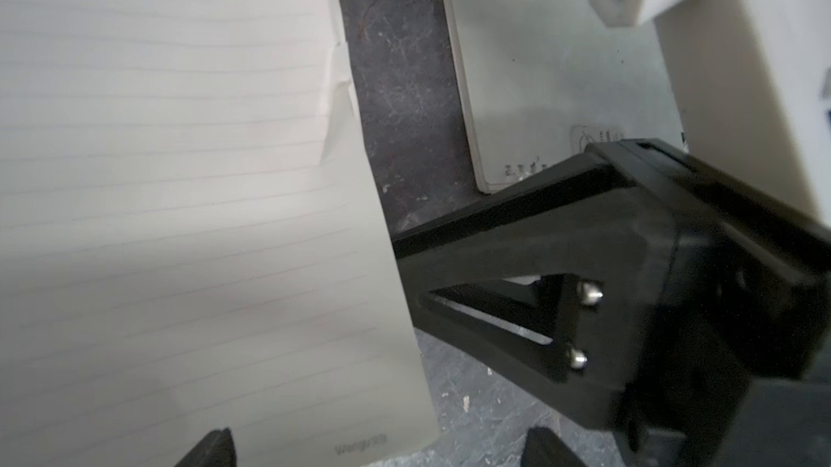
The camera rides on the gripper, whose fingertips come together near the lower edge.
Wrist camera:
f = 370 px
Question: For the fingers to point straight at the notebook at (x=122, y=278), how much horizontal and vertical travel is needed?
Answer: Shift it 74 mm to the left and 31 mm up.

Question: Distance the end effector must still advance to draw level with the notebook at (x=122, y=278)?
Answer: 31 mm forward.

